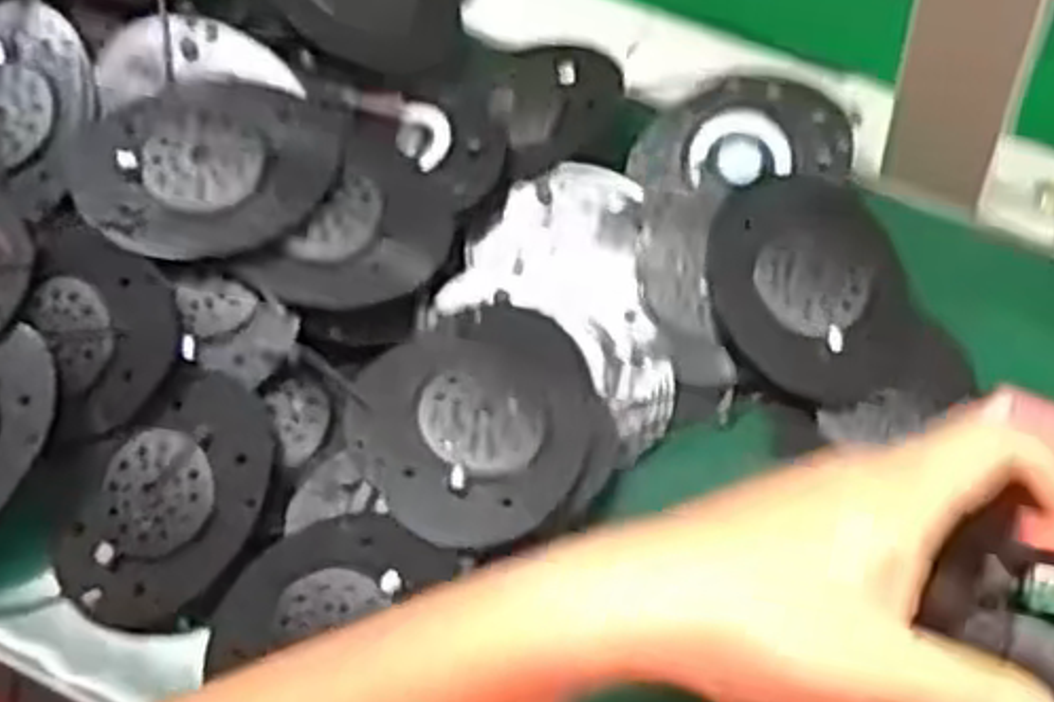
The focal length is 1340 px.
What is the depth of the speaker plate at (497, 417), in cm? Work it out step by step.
Opposite edges: (374, 490), (593, 380)
Actual size ≈ 8.0 cm
Apparent size = √((593 − 374)² + (490 − 380)²) = 245 px
Distance = focal length × actual size / apparent size = 1340 × 8.0 / 245 = 43.8 cm
